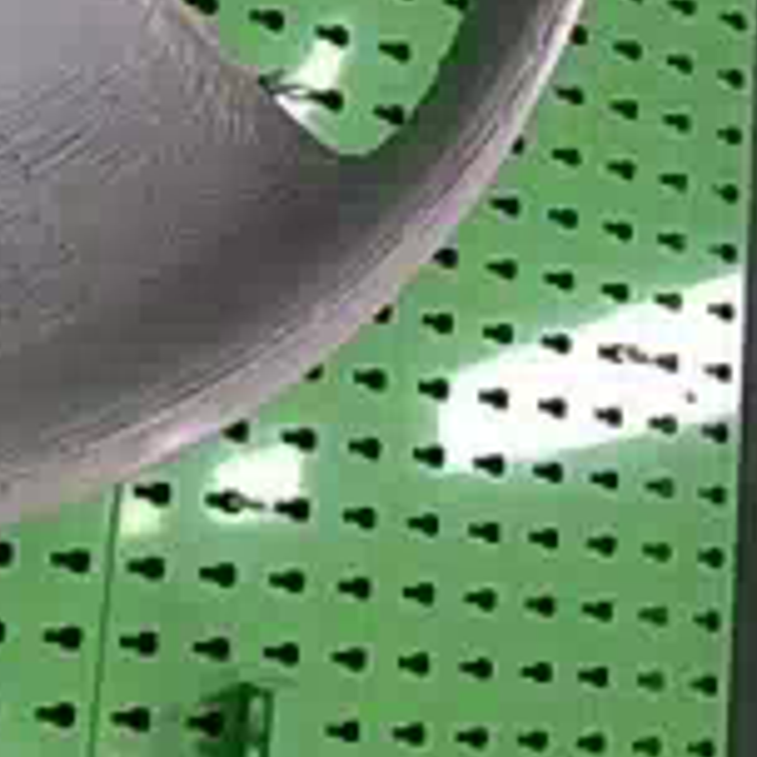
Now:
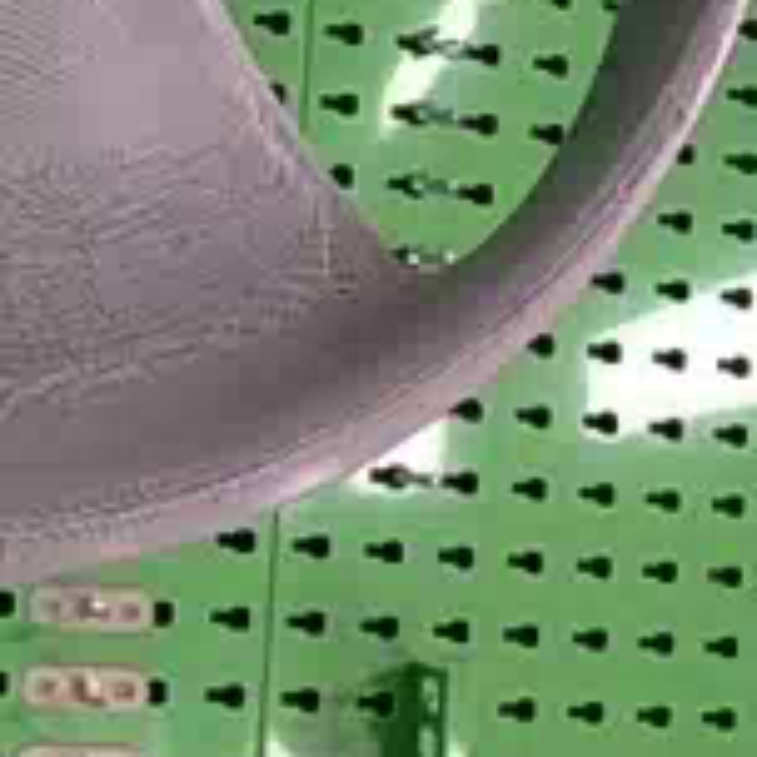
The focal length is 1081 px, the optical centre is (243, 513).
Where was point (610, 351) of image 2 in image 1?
[439, 388]
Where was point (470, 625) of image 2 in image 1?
[300, 647]
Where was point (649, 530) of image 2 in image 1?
[471, 559]
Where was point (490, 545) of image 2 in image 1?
[321, 570]
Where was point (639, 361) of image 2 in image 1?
[466, 399]
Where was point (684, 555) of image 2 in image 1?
[503, 584]
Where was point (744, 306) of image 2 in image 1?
[563, 351]
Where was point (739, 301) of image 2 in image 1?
[558, 346]
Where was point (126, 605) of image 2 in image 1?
out of view
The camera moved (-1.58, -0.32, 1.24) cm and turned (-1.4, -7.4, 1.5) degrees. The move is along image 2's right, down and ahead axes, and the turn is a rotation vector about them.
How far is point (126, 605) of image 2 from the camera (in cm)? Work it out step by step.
Match in image 1: out of view, so can't triangulate
Depth ~ 68.3 cm
